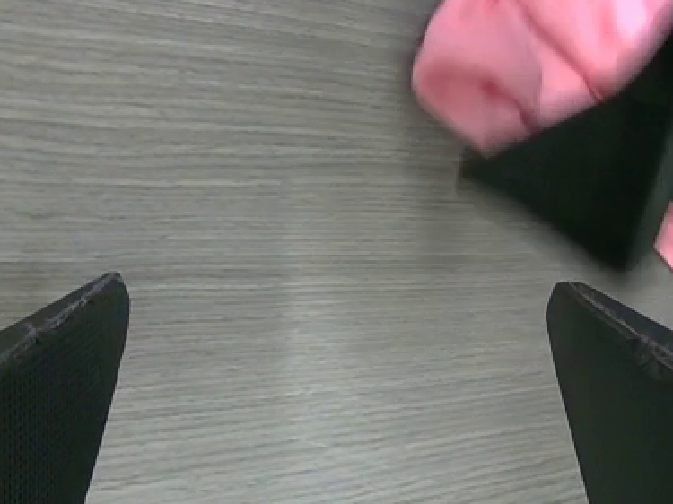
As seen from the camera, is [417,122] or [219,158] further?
[417,122]

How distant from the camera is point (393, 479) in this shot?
10.86 inches

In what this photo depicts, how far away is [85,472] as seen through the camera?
12.9 centimetres

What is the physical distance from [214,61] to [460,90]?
10.6 cm

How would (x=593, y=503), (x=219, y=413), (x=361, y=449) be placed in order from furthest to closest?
(x=361, y=449) → (x=219, y=413) → (x=593, y=503)

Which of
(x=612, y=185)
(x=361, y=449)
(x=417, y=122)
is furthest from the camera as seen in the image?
(x=417, y=122)

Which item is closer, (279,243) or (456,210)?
(279,243)

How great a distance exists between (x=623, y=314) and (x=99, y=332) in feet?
0.311

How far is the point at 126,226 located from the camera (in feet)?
0.783

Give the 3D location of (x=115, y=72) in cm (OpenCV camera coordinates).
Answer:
(-7.6, -6.2, 24.1)

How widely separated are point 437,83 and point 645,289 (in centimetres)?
15.4

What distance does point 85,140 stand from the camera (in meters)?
0.235

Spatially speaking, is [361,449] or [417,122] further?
[417,122]

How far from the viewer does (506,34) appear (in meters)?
0.306

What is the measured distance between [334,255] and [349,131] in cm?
5.0

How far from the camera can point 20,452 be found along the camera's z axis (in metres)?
0.104

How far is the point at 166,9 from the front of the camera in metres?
0.250

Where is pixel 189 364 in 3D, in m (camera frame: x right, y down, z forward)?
(-0.050, 0.038, 0.244)

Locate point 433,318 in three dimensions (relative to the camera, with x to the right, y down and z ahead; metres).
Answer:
(0.040, 0.027, 0.290)

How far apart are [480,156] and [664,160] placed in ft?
0.255

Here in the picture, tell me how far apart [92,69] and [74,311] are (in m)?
0.138

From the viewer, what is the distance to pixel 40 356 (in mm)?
110

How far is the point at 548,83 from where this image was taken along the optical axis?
31.6 cm
